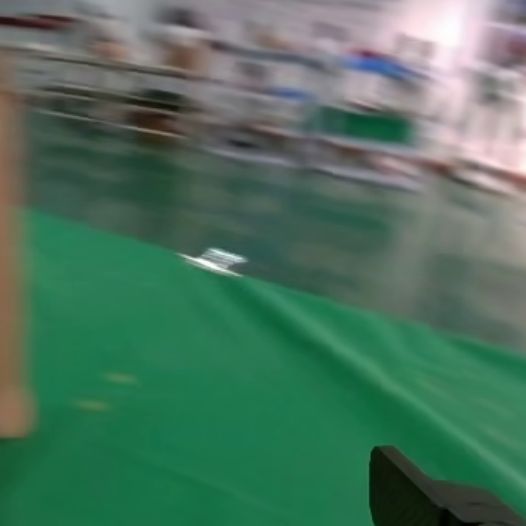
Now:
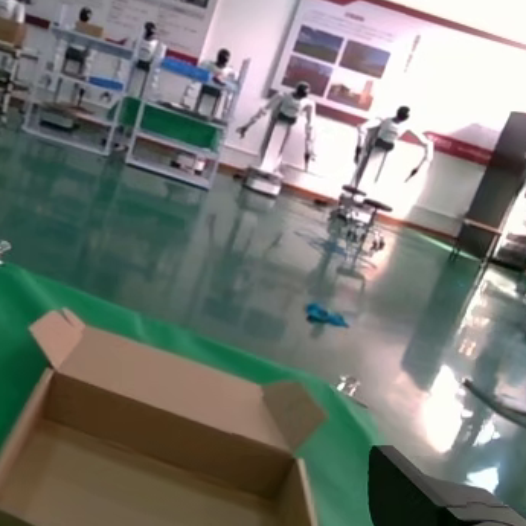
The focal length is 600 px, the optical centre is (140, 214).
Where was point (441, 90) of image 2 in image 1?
out of view
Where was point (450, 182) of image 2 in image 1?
out of view
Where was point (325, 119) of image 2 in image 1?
out of view
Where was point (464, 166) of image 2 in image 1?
out of view
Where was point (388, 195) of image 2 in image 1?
out of view
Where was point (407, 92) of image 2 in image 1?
out of view
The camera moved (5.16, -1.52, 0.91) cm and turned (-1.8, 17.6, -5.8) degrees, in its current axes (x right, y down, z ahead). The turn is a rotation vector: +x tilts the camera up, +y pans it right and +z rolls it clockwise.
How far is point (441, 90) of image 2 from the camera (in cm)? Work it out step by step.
Match in image 1: out of view, so can't triangulate
Estimated depth ≈ 546.4 cm
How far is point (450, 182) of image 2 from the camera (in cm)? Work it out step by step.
Match in image 1: out of view, so can't triangulate
Estimated depth ≈ 561.1 cm
